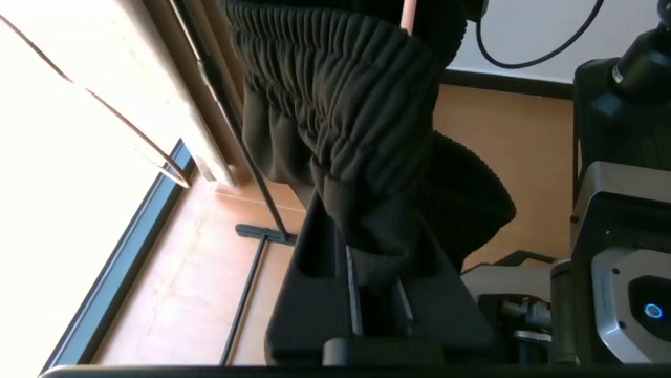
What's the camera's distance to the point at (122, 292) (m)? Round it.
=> around 1.18 m
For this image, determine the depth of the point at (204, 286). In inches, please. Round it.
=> around 46 in
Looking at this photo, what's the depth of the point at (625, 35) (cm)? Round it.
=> around 120 cm
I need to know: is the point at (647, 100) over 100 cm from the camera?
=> no
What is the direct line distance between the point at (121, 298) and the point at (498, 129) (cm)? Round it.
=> around 162 cm
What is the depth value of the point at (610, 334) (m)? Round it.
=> around 0.37 m
